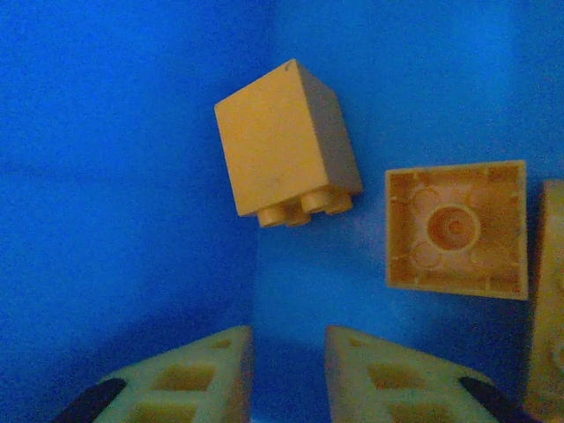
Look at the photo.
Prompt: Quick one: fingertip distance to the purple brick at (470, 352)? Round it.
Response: Not in frame.

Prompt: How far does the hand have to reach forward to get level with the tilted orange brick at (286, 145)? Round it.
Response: About 0.03 m.

